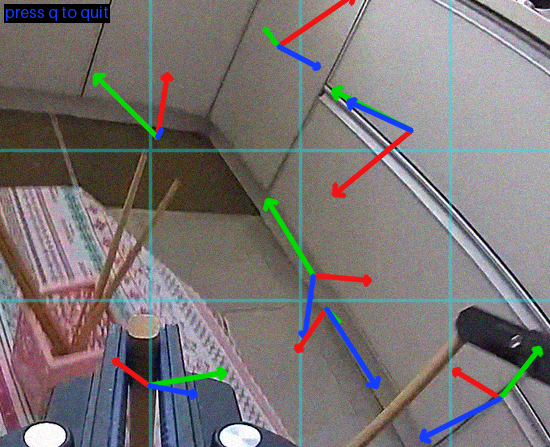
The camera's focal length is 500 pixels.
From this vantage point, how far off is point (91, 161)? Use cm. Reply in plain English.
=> From the viewpoint of this photo, point (91, 161) is 119.0 centimeters away.
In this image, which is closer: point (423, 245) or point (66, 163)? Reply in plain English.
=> Point (423, 245) and point (66, 163) differ in depth, and the closer of them is point (423, 245).
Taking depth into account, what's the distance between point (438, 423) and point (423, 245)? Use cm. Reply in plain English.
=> As the crow flies, point (438, 423) to point (423, 245) is 33.0 centimeters.
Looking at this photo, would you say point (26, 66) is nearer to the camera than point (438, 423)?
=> No.
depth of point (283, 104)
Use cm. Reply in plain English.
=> By my estimate, point (283, 104) is 123.2 centimeters from the camera.
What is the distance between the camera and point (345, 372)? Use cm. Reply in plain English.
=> In camera coordinates, point (345, 372) has a depth of 103.5 centimeters.
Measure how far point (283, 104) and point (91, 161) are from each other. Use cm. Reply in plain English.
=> Taking depth into account, point (283, 104) and point (91, 161) are 50.6 centimeters apart.
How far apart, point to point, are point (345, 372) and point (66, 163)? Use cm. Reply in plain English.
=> The actual distance between point (345, 372) and point (66, 163) is close to 81.3 centimeters.
